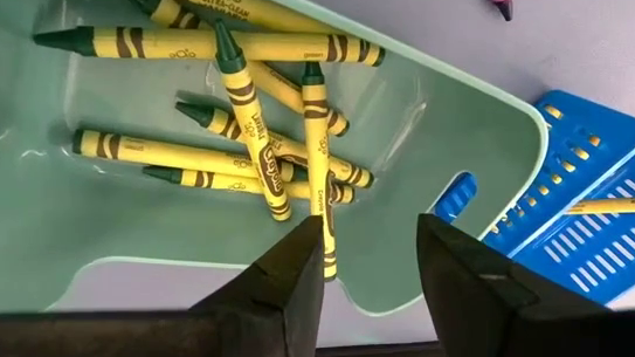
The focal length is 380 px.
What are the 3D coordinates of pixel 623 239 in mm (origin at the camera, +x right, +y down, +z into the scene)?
(205, 41, 244)

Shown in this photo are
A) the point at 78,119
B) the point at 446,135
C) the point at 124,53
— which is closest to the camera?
the point at 124,53

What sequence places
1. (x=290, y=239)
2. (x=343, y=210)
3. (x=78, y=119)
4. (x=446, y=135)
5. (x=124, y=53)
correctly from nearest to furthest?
(x=290, y=239) → (x=124, y=53) → (x=78, y=119) → (x=446, y=135) → (x=343, y=210)

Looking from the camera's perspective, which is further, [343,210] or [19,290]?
[343,210]

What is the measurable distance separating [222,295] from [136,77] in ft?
0.314

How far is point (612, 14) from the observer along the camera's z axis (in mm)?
164

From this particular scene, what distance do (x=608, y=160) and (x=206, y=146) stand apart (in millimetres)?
157

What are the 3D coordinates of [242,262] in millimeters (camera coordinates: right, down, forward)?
(-30, 33, 155)

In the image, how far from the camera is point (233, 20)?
12.1 centimetres

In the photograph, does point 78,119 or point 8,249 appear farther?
point 78,119

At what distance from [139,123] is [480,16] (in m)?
0.137

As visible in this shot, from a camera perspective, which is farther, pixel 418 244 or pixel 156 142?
pixel 156 142

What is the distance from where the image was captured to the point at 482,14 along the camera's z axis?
14.8 centimetres

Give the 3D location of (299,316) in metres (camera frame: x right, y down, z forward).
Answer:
(-0.003, 0.024, 0.069)

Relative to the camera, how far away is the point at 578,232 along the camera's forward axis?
264 mm

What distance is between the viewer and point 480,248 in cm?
8.1

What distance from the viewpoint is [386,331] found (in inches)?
11.89

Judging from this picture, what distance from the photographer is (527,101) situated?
185 mm

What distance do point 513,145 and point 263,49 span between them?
87 millimetres

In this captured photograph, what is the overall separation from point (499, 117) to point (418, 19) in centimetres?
4.9

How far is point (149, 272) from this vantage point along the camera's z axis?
19.1cm

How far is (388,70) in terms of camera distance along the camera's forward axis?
0.152 metres

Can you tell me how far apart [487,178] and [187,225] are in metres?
0.115
